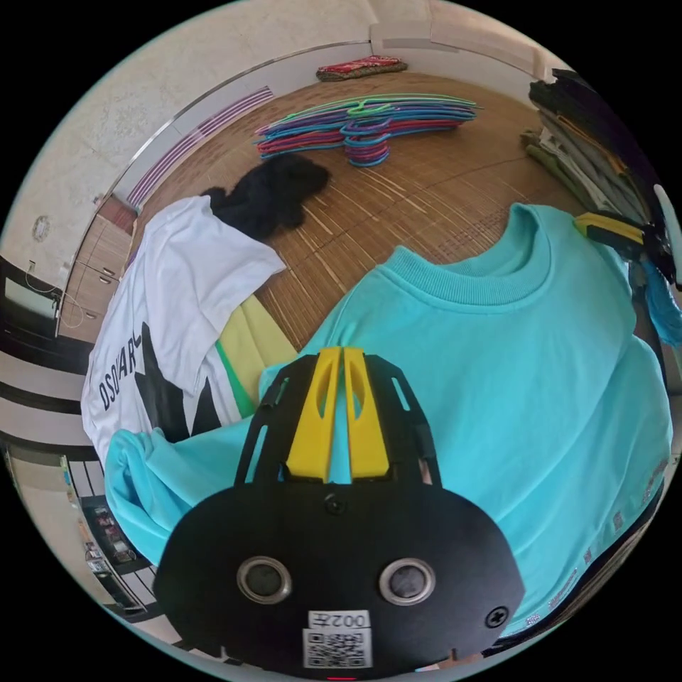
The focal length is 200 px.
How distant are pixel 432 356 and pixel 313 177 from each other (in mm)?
345

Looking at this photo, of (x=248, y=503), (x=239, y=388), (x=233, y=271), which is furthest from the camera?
(x=233, y=271)

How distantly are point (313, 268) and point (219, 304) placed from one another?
0.435ft

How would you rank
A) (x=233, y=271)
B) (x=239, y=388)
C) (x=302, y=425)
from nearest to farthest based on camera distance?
(x=302, y=425)
(x=239, y=388)
(x=233, y=271)

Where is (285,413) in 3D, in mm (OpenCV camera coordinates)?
(-25, 28, 79)

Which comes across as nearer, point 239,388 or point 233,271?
point 239,388

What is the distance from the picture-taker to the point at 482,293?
187 mm

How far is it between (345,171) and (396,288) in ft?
0.980

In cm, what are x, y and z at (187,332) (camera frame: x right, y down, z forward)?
(-17.4, -1.6, 18.2)

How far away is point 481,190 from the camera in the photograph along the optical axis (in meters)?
0.228

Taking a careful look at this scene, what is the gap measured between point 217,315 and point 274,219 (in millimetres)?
187

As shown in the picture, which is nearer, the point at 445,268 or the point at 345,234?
the point at 445,268

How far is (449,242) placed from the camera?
0.728ft

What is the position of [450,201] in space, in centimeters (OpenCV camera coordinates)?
(16.4, -22.7, 23.7)

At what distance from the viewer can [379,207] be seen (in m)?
0.261

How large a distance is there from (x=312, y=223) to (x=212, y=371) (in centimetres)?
26.1

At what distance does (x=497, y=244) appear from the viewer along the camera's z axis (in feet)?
0.644

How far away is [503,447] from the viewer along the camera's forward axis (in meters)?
0.147

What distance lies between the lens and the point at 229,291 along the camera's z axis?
0.743ft

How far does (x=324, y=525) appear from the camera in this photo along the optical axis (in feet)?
0.132

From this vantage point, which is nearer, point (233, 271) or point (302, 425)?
point (302, 425)

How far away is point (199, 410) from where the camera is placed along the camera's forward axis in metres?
0.174

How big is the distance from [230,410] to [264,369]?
0.055 metres
